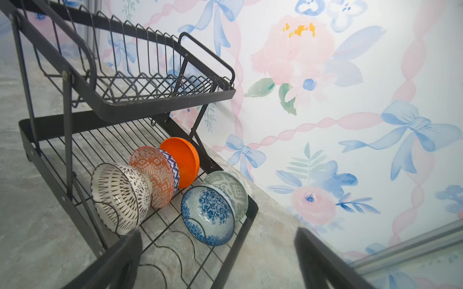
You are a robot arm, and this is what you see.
Operator: Suppose the planner mirrors the frame horizontally. Which side, right or left, holds the orange-white patterned bowl near (148,160)?
1: right
2: left
Robot: 1
Operator: Is the left half of the image free of the part of the orange-white patterned bowl near (148,160)?
1: no
2: yes
Robot: 1
